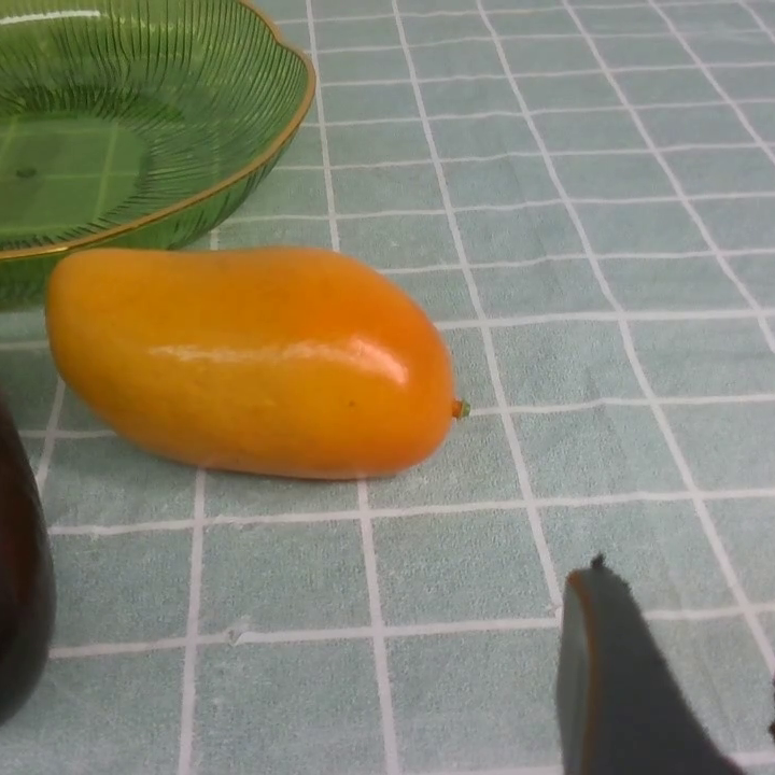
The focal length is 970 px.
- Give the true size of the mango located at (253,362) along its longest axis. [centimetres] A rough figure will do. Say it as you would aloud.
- Eleven centimetres
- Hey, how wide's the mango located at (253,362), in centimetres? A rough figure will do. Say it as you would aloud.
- Six centimetres
